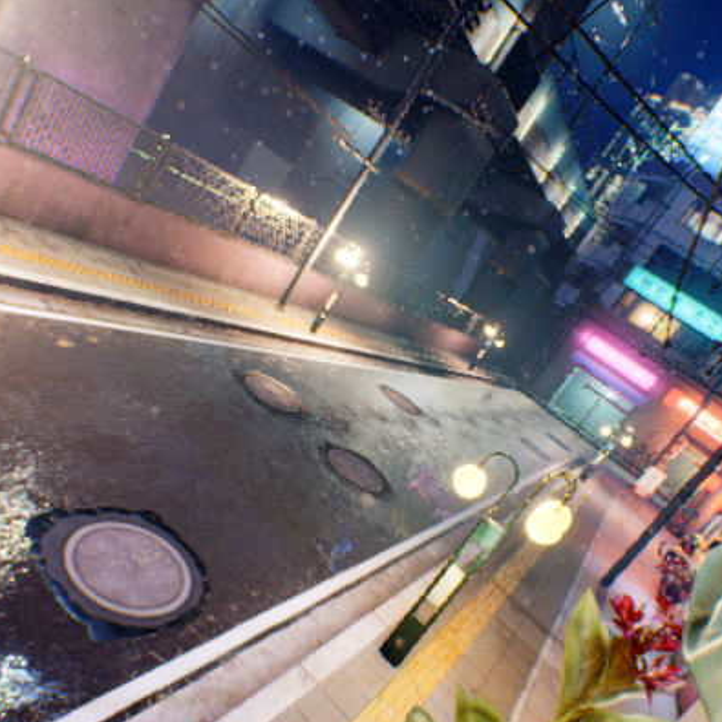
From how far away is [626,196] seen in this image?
37227 millimetres

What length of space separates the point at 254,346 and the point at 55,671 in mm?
8684

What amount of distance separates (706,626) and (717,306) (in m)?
37.8

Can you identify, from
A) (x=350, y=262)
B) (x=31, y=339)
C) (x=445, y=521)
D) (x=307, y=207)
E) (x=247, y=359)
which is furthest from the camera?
(x=307, y=207)

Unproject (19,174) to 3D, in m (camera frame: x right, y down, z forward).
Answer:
(-5.09, -2.74, 9.29)

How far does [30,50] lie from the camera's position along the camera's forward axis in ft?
32.9

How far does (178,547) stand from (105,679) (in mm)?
1601

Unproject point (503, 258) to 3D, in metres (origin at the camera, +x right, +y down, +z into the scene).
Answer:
(8.24, -5.70, 33.60)

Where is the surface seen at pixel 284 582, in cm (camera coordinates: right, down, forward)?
(-76, 225, 578)

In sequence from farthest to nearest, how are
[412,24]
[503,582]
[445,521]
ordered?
[412,24]
[445,521]
[503,582]

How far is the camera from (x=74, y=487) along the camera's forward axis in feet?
17.4

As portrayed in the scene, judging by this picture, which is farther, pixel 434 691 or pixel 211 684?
pixel 434 691

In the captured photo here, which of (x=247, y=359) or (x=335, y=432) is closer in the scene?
(x=335, y=432)

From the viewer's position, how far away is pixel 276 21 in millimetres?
24090

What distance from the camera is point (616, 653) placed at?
7.40ft

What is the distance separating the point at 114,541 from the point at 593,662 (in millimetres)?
4007

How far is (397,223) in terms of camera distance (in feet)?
71.2

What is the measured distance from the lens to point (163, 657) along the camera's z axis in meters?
4.21

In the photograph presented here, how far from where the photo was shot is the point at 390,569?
7.19 metres

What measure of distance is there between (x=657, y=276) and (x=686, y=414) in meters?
8.15

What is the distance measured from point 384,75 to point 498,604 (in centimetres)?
1944

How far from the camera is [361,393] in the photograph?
13.6 m

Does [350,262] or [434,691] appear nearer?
[434,691]
